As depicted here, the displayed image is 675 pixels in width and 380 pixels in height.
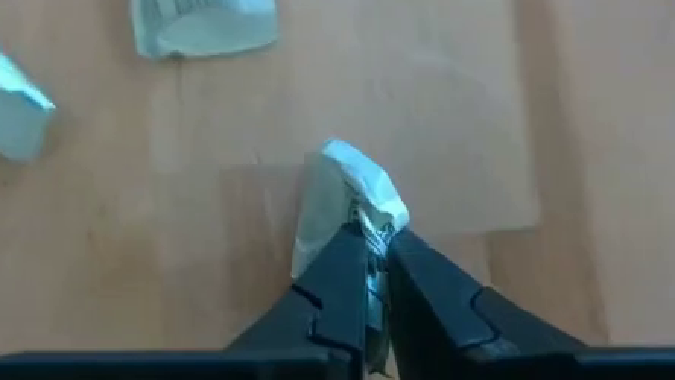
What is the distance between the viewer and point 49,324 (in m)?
0.11

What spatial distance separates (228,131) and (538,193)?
0.235 feet

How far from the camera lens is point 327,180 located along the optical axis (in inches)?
4.26

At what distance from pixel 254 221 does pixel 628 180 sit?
8.5 cm

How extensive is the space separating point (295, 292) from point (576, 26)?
9.1 centimetres

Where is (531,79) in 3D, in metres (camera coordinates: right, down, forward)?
(0.045, -0.025, 0.113)

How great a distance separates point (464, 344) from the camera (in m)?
0.06

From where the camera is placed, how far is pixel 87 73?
114 mm

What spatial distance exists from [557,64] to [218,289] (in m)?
0.09

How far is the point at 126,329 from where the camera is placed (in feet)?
0.36

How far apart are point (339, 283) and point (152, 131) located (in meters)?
0.06

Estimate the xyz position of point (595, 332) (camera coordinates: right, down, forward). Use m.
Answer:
(0.057, 0.031, 0.110)

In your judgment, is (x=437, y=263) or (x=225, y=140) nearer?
(x=437, y=263)

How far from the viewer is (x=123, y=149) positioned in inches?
4.44

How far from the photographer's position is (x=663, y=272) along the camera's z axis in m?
0.11

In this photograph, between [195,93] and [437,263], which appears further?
[195,93]

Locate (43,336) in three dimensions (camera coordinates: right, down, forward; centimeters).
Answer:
(-6.5, 3.3, 11.1)

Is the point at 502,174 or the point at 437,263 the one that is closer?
the point at 437,263

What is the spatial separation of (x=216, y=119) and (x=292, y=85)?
1.9cm

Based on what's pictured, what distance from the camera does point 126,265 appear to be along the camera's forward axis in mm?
111

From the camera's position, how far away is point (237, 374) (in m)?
0.03
